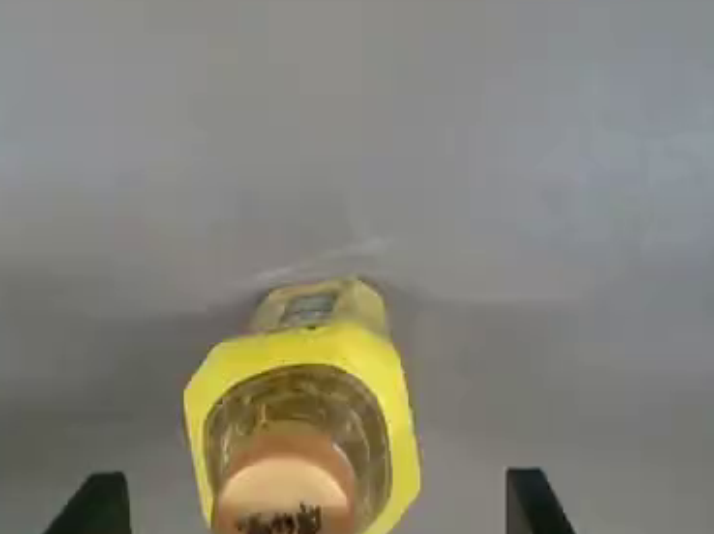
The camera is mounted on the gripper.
### What depth does the camera see the yellow drink @ (300, 422) at? I need it in centimetres. No need to be exact. Tell me briefly.
That's 16 centimeters.

### what depth is the spot at (625, 432) at
I need it in centimetres. No need to be exact. Tell me briefly.
That's 37 centimeters.

### is the spot at (186, 51) nearer to camera compared to the spot at (511, 502)
Nope

### Give me the range from the camera to the spot at (171, 93). I need it in centimetres. No need to be exact. Tell me briefly.
It's 36 centimeters away.

### Looking at this photo, what's the depth of the spot at (138, 285)? I need it in centimetres. No need to be exact. Tell me briefly.
Roughly 36 centimeters.

### How far is the spot at (682, 380) from where the picture was taken? I need it in centimetres. No need to be exact. Tell me briefly.
Depth: 37 centimeters.

### How far is the yellow drink @ (300, 422) from the spot at (682, 380)? I need it in centimetres. No need to be exact. Tell me briefly.
About 27 centimeters, straight-line.

### So how far away from us is the spot at (529, 291) in this picture? I need it in centimetres. No need to be exact. Tell me briefly.
37 centimeters from the camera.

